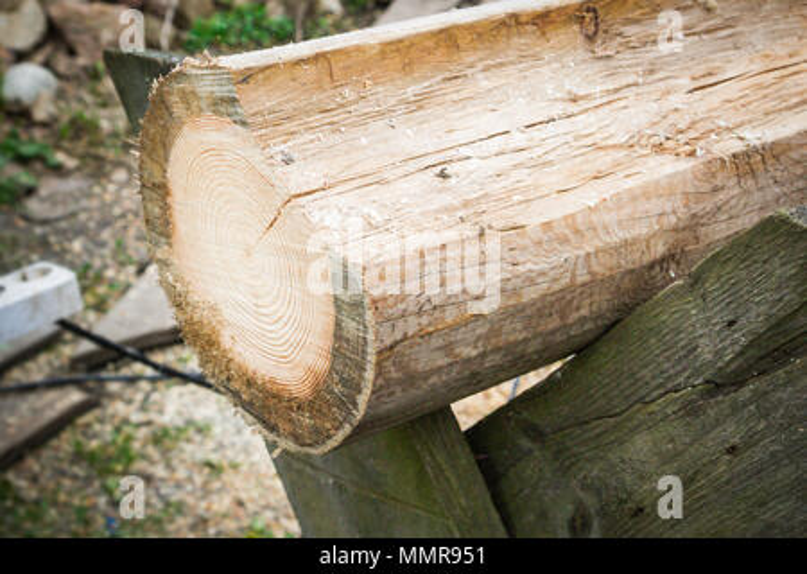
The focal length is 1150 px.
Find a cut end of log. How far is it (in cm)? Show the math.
Pixel: (250, 278)
Edges: (156, 88), (332, 443)
Size in the image = √((332 − 156)² + (443 − 88)²) = 396 px
Real size ≈ 23.0 cm
Depth = focal length × real size / size in the image = 1150 × 23.0 / 396 = 66.8 cm
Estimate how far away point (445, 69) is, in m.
0.672
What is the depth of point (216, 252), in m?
0.691
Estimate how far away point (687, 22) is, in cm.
75.0
